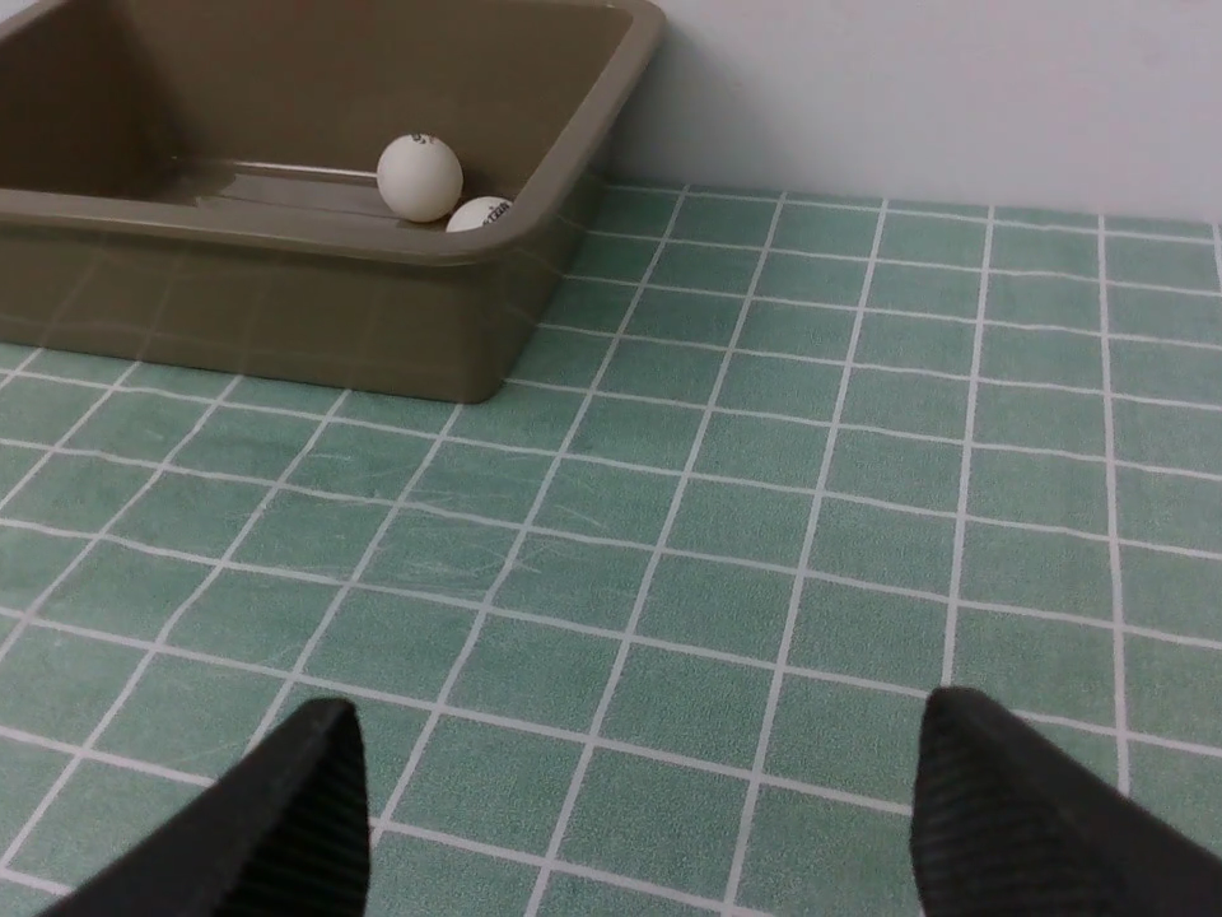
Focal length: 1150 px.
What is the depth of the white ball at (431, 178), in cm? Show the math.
Actual span ~ 4.0 cm
Opposite edges: (377, 178), (462, 178)
Apparent span = 462 - 377 = 85 px
Distance from the camera = focal length * actual span / apparent span = 1150 * 4.0 / 85 = 54.1 cm
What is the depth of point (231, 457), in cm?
44.0
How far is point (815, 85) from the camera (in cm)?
53.1
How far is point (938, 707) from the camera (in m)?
0.11
